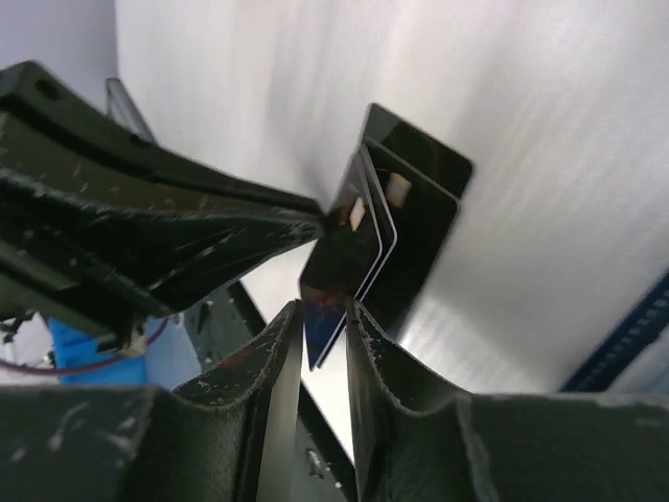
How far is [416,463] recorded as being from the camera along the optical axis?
51 millimetres

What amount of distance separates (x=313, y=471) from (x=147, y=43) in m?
0.39

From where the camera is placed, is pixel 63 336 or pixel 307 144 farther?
pixel 63 336

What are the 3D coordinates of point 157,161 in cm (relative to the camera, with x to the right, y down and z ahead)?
(-6.8, -3.6, 15.6)

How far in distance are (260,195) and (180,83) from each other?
8.35 inches

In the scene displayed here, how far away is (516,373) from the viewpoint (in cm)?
12.1

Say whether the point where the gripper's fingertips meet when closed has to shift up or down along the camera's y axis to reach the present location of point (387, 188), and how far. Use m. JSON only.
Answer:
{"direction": "up", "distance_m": 0.044}

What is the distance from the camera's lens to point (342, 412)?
0.21 meters

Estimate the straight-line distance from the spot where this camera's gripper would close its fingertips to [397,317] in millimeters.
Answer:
30

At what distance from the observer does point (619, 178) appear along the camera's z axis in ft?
0.30

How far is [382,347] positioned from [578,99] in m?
0.07

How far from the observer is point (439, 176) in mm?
132

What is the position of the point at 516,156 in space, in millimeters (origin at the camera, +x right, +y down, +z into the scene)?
(49, -27, 110)

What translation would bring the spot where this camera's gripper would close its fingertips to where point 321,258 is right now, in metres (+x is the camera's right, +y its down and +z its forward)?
(-0.002, -0.018, 0.034)

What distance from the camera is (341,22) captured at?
159 millimetres

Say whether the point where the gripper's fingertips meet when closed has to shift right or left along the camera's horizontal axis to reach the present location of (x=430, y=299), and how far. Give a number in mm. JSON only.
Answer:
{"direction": "right", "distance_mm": 37}

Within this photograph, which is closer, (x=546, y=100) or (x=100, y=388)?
(x=100, y=388)

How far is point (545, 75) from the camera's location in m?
0.10

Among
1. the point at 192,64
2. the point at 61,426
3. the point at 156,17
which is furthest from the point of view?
the point at 156,17

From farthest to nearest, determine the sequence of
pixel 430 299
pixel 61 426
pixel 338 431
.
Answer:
1. pixel 338 431
2. pixel 430 299
3. pixel 61 426

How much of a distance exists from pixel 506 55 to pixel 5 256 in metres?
0.16

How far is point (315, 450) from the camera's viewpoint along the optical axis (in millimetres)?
234

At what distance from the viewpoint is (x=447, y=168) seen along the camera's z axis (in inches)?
5.06

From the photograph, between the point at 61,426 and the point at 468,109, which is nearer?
the point at 61,426

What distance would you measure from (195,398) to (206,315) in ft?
1.00

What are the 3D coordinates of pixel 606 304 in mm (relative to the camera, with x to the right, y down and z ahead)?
(66, 12, 98)
